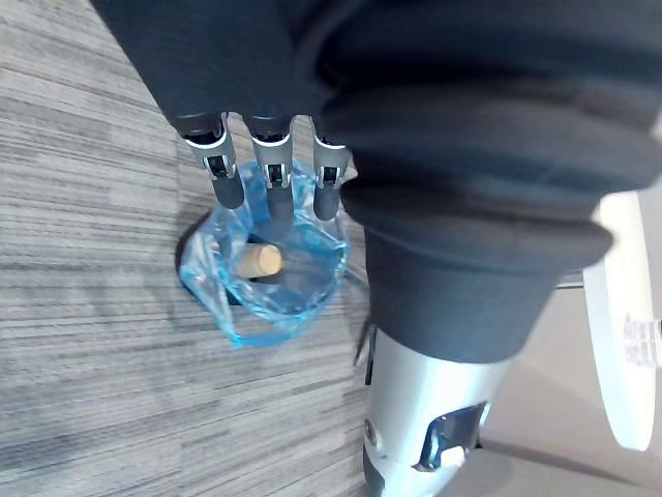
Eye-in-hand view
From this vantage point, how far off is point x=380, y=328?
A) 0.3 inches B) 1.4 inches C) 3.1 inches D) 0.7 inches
C
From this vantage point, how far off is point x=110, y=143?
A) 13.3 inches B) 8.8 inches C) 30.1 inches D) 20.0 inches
D
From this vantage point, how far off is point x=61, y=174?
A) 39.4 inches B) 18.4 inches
B
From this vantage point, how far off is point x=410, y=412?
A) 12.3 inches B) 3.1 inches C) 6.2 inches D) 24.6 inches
B
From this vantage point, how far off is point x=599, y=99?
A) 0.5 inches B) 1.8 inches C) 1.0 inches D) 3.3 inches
B
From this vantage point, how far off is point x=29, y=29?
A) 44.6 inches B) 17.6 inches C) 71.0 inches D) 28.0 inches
B
